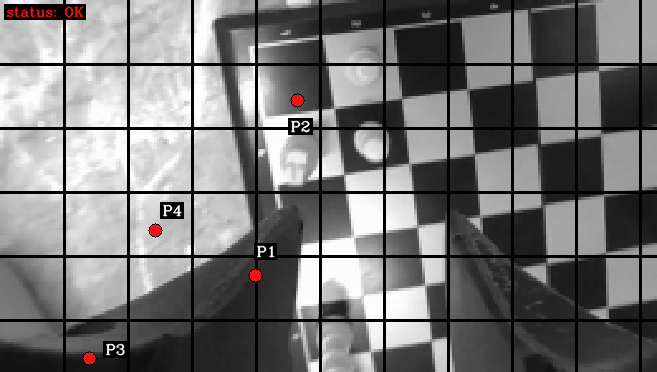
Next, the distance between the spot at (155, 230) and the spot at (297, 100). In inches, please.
3.9 inches

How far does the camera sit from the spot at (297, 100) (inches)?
10.3 inches

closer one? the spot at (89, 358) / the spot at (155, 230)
the spot at (89, 358)

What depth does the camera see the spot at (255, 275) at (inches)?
4.6 inches

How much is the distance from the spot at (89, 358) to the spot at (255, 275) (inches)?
2.2 inches

